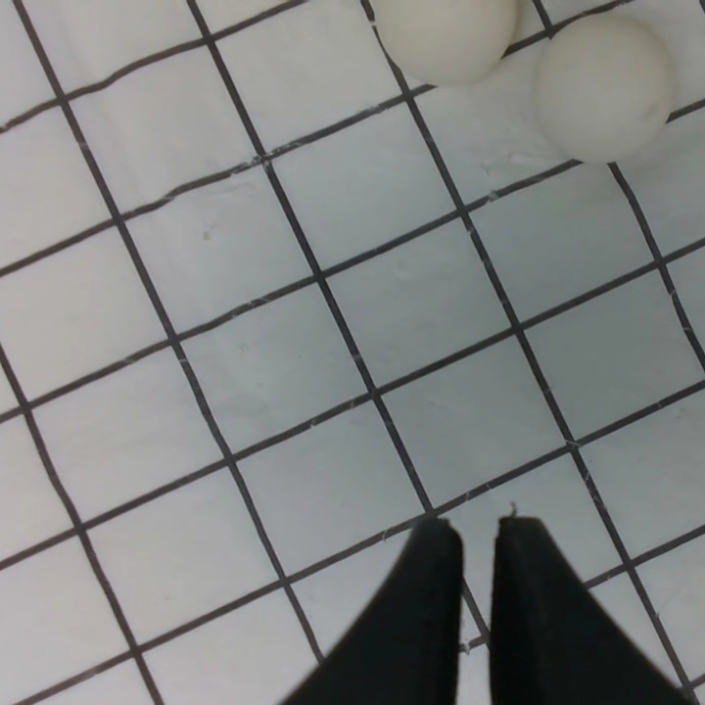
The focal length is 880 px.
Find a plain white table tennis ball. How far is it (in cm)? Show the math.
Position in the image: (606, 65)
Opposite edges: (534, 88), (674, 88)
Size in pixels = 674 − 534 = 140 px
Real size ≈ 3.8 cm
Depth = focal length × real size / size in pixels = 880 × 3.8 / 140 = 23.9 cm
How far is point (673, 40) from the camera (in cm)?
27.1
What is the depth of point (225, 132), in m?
0.264
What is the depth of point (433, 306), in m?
0.264
